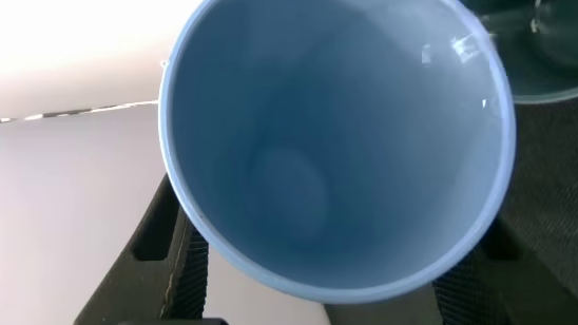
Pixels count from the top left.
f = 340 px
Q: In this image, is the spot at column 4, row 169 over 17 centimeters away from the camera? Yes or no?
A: yes
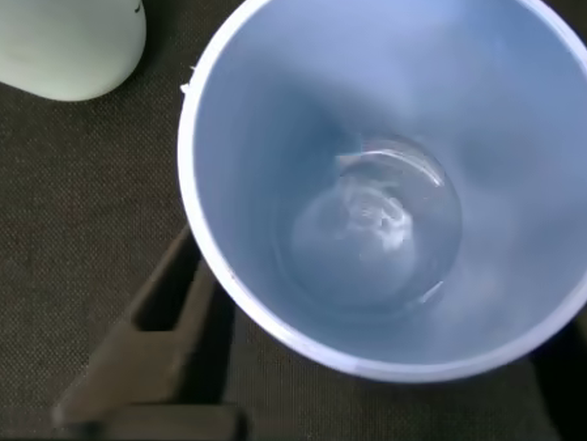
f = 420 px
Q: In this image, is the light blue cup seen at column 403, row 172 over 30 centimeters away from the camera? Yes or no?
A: no
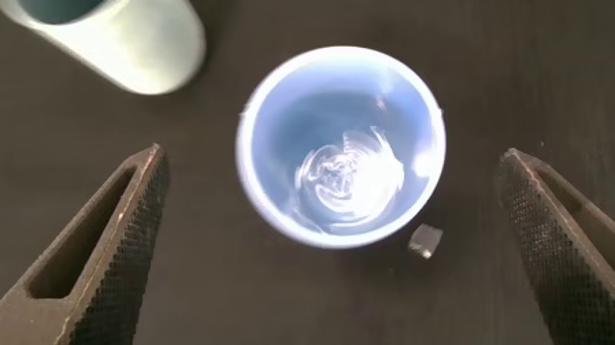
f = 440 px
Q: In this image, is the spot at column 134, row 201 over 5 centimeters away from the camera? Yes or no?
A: yes
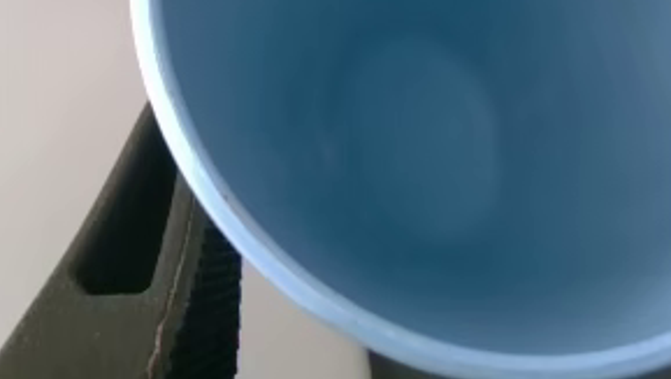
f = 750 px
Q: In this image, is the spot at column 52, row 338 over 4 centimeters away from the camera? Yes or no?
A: yes
